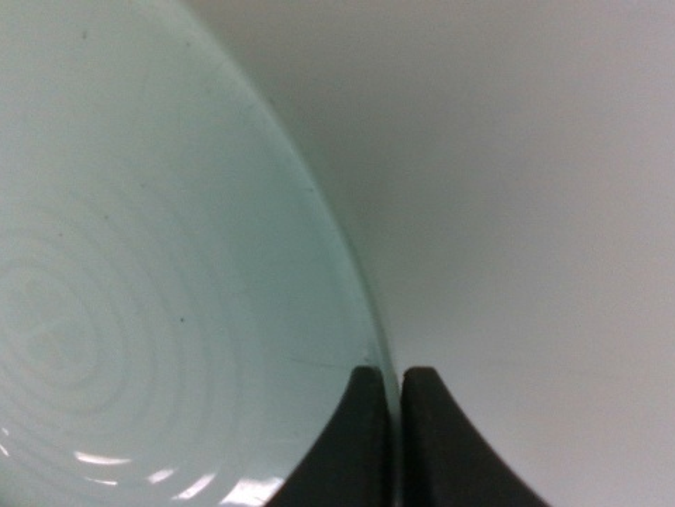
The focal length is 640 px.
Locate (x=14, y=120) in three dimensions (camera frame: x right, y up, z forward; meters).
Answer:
(-0.065, 0.027, 0.132)

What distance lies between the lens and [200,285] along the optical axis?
0.13 metres

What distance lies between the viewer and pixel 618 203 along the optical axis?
0.17m

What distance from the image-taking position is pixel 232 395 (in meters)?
0.14

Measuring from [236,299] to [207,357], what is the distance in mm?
16

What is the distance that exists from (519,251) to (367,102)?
6.0 centimetres

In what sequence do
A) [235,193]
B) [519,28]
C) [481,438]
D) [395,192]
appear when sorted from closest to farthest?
[481,438] < [235,193] < [519,28] < [395,192]

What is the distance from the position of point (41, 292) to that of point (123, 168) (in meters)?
0.04

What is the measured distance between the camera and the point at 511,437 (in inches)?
7.86

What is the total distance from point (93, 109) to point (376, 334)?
7.9cm

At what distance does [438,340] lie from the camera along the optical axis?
0.19m

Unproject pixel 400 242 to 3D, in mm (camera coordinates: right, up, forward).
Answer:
(19, 3, 187)

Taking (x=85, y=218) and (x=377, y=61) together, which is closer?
(x=85, y=218)

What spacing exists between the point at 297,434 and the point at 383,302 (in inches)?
2.51

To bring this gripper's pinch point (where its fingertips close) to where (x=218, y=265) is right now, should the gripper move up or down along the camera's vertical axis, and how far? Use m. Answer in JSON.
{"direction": "up", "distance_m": 0.029}

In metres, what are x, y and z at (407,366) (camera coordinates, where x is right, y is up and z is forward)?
(0.022, -0.036, 0.200)

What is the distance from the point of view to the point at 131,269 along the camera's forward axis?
137 millimetres

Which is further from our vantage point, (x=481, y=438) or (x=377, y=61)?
(x=377, y=61)

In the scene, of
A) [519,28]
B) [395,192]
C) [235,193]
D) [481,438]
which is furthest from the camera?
[395,192]

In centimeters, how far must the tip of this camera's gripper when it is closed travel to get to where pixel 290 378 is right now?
2.8

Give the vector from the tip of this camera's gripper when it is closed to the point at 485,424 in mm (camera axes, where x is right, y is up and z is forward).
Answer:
(36, -23, 82)

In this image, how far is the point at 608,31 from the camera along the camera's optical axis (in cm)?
15.6

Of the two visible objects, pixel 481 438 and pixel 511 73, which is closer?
pixel 481 438

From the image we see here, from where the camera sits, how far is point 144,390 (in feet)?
0.48

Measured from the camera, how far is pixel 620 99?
161 millimetres

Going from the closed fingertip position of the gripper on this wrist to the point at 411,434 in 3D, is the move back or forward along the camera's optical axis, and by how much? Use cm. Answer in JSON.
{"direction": "back", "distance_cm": 2.0}
